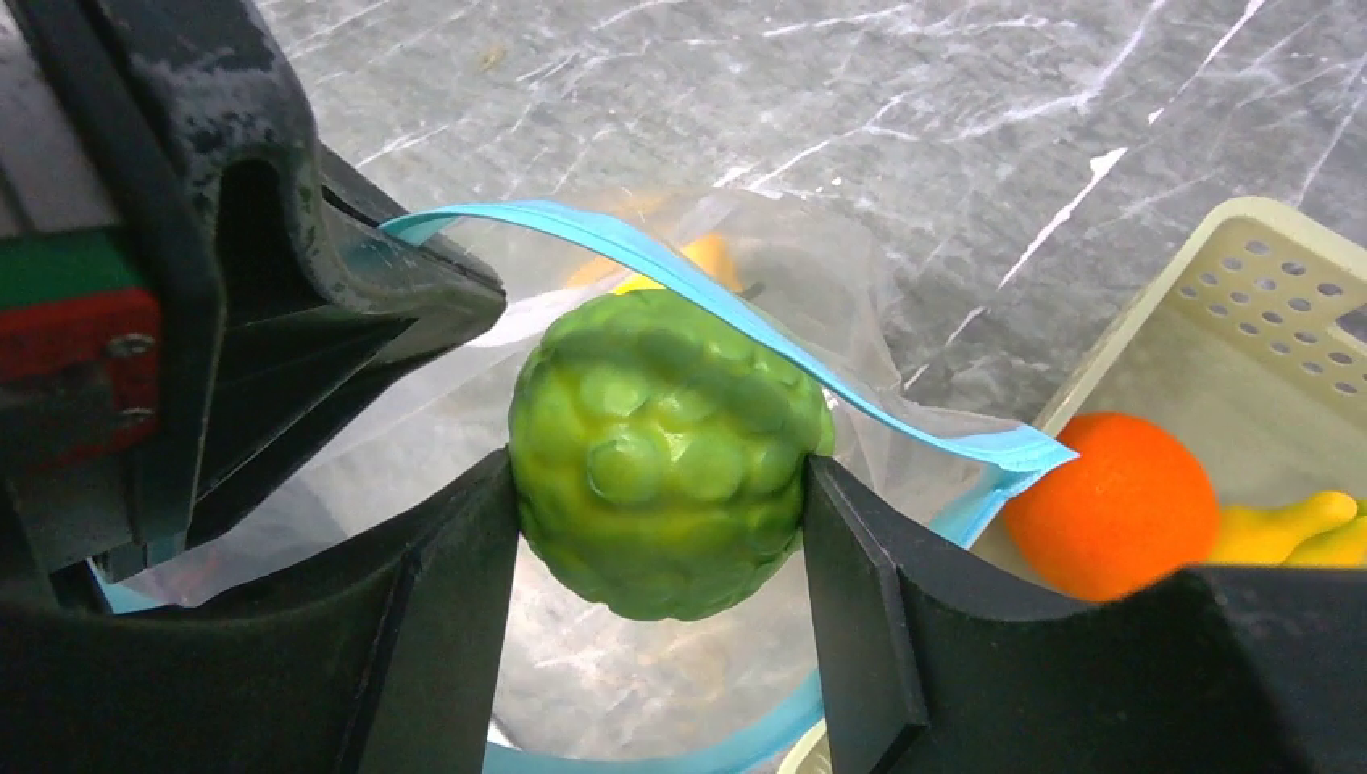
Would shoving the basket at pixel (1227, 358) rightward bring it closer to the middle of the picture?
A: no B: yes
A
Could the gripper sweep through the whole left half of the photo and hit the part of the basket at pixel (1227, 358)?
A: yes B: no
B
